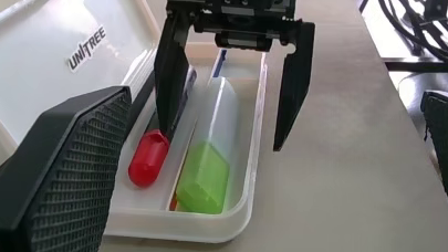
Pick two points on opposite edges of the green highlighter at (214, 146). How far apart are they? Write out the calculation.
Physical size ≈ 2.5 cm
Opposite edges: (192, 141), (235, 151)
Size in pixels = √((235 − 192)² + (151 − 141)²) = 44 px
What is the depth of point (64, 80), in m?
0.244
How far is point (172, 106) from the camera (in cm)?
26.9
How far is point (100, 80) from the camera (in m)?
0.274
